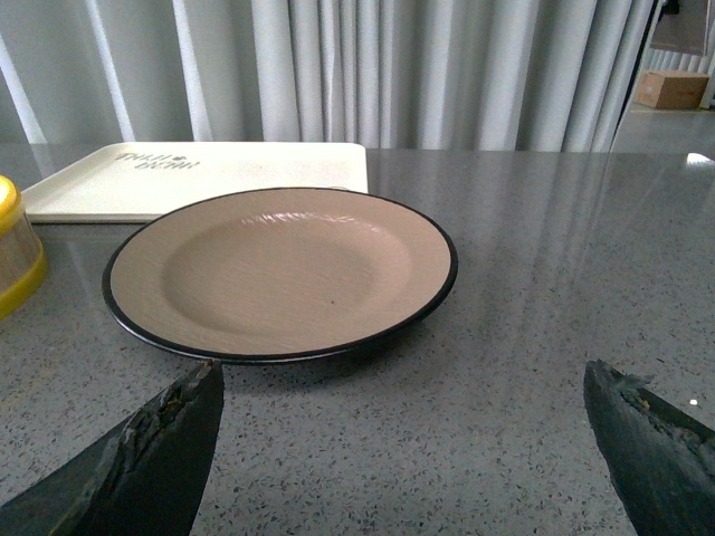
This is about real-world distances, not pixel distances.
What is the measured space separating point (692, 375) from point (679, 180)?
1.404 ft

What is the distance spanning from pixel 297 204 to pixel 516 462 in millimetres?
264

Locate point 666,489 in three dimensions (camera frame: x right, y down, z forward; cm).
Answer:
(5.3, 3.7, 7.6)

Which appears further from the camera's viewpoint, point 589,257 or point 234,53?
point 234,53

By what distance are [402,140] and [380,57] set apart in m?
0.131

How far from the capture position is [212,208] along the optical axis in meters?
0.362

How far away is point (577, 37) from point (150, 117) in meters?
0.660

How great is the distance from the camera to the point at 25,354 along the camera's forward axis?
0.935 ft

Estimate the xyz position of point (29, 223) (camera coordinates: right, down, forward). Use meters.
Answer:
(-0.268, -0.041, 0.360)

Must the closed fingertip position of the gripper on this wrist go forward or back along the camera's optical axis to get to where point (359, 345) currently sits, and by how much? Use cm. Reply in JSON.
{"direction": "forward", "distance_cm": 12.1}

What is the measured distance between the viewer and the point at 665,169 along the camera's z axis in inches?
24.34

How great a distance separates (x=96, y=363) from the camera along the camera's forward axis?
27.7cm

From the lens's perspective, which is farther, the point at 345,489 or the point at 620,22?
the point at 620,22

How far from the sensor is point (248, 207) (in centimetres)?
37.6

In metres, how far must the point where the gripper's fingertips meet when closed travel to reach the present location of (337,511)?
0.125

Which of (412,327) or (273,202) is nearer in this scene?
(412,327)

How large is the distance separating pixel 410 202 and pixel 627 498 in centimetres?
44.8

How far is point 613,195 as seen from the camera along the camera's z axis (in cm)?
53.7

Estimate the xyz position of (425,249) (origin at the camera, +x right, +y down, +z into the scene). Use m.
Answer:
(0.048, -0.017, 0.317)

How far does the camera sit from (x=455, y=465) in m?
0.214

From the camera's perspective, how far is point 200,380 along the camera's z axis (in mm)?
88

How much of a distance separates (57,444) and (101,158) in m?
0.535

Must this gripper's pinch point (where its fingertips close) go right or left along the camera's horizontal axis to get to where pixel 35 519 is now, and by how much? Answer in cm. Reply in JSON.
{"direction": "left", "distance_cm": 5.0}

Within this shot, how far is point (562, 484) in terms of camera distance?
8.05 inches

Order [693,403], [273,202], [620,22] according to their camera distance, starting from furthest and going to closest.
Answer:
[620,22]
[273,202]
[693,403]

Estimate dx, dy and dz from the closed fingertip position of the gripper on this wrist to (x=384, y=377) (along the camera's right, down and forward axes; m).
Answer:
(0.008, 0.040, 0.164)

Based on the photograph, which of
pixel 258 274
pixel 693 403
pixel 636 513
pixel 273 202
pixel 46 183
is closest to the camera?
pixel 636 513
